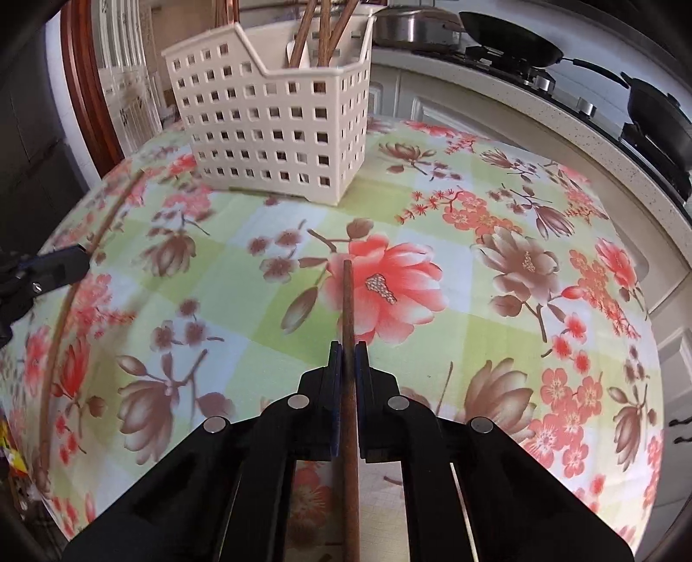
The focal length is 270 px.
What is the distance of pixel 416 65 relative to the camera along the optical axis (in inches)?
16.76

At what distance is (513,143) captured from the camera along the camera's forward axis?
1.218 feet

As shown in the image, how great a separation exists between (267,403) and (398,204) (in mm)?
173

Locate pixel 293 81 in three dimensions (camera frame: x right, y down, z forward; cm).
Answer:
(-3.3, -12.4, 12.5)

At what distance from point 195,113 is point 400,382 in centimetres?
24.1

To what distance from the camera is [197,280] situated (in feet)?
0.530

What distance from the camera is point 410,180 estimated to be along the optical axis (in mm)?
232

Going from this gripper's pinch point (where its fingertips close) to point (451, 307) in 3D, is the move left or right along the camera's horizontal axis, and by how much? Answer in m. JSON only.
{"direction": "right", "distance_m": 0.061}

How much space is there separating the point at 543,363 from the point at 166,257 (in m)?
0.278

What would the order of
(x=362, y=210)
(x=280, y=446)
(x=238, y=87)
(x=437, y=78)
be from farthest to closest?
(x=437, y=78), (x=362, y=210), (x=238, y=87), (x=280, y=446)

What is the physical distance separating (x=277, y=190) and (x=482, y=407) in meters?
0.211

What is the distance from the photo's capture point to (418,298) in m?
0.155

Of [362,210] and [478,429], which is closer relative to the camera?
[478,429]

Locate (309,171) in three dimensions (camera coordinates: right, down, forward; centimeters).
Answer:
(-2.8, -8.3, 18.2)

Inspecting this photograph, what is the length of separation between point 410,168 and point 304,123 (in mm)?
132

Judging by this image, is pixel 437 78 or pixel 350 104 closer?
pixel 350 104

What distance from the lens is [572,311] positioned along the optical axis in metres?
0.148

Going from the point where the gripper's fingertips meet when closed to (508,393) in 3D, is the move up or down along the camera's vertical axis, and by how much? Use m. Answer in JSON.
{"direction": "down", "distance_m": 0.023}

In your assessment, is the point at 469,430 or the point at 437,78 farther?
the point at 437,78

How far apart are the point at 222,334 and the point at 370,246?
0.111m

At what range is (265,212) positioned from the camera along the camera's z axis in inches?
7.95

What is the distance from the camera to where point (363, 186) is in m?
0.223

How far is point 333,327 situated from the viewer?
0.472ft

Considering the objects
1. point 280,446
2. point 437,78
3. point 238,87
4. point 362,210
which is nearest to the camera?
point 280,446

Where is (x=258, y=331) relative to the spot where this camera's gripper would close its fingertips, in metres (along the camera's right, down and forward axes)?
(-0.051, -0.011, 0.012)

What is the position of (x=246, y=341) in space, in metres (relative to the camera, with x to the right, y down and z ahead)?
(-0.056, 0.031, 0.138)

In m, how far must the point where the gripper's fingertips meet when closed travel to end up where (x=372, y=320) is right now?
0.028
